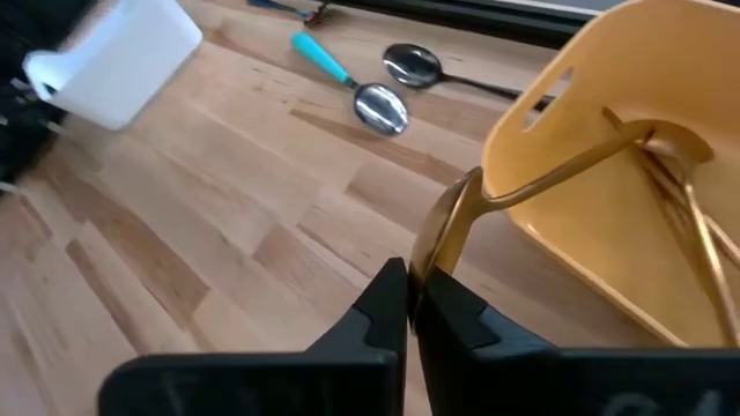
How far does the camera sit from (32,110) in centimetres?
54.8

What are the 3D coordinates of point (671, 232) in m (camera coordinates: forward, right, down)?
(0.215, 0.170, 0.015)

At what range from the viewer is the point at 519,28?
30.1 cm

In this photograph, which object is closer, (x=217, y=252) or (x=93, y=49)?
(x=217, y=252)

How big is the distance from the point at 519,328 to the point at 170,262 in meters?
0.38

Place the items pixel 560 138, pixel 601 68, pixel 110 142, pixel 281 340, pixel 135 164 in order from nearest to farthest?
pixel 601 68, pixel 560 138, pixel 281 340, pixel 135 164, pixel 110 142

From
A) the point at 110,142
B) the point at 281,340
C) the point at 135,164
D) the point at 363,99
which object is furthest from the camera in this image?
the point at 110,142

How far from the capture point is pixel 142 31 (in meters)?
0.44

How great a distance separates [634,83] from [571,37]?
73 mm

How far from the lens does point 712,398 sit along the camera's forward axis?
0.117ft

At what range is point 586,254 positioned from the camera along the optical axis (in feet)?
0.76

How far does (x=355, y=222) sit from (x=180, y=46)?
36.9 centimetres

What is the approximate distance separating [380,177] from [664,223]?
0.634 feet

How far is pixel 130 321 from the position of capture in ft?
1.17

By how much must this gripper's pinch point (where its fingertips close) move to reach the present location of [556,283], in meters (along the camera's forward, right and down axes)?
(0.123, 0.101, 0.029)

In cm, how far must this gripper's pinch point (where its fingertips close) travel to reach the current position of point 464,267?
15.8

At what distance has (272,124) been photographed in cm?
38.5

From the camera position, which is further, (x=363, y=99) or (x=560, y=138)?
(x=363, y=99)

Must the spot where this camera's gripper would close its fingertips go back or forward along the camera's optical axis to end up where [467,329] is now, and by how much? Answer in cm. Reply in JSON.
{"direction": "back", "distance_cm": 4.5}

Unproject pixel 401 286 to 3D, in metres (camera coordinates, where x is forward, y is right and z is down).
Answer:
(0.085, 0.006, 0.018)

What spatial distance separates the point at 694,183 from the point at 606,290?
0.10 metres

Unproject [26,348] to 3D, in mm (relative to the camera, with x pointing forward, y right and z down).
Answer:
(398, -377, 151)

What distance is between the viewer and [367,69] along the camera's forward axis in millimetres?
364

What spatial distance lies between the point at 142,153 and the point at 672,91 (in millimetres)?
518

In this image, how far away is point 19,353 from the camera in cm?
39.8

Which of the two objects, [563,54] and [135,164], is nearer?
[563,54]

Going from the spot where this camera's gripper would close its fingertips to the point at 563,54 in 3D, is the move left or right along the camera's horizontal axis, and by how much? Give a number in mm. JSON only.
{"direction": "right", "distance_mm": 90}
